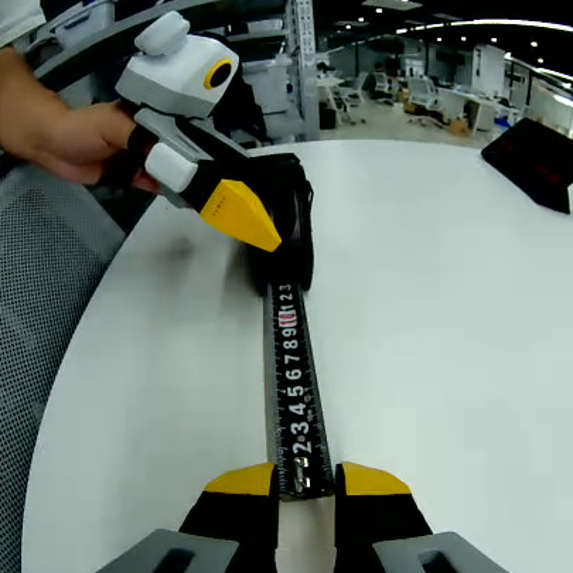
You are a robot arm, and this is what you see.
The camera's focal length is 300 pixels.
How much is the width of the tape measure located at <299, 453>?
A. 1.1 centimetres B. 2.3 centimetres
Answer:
B.
